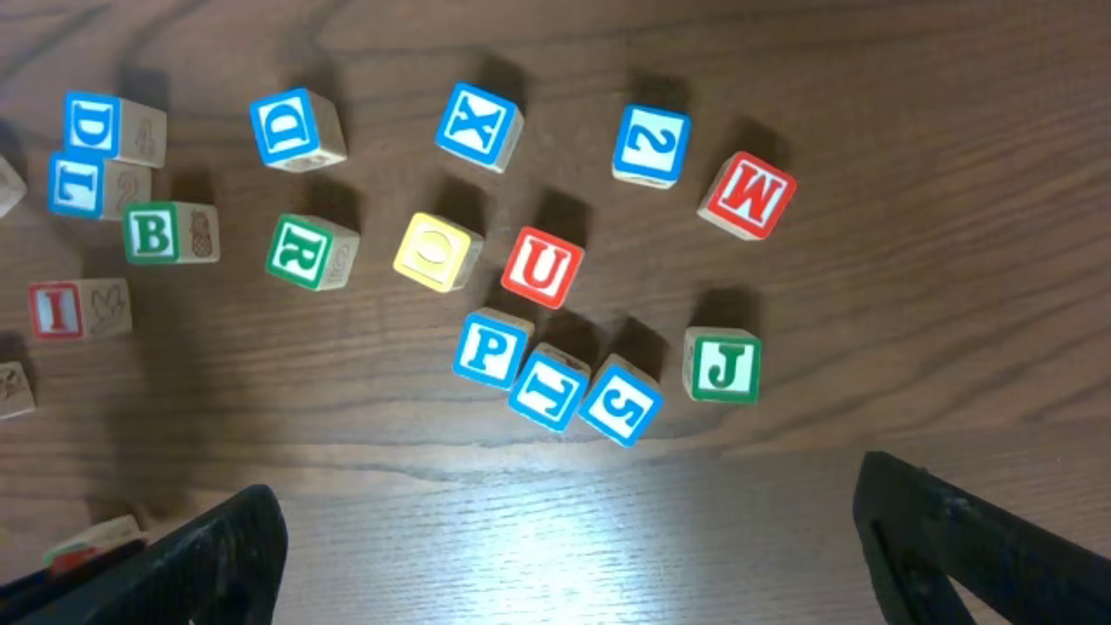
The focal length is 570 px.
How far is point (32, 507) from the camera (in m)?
0.339
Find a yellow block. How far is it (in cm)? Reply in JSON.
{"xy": [441, 245], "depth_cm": 26.4}
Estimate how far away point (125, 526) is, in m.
0.326
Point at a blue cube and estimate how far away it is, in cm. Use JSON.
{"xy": [483, 120], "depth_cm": 25.6}
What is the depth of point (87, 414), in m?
0.328
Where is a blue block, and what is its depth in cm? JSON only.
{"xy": [653, 136], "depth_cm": 24.9}
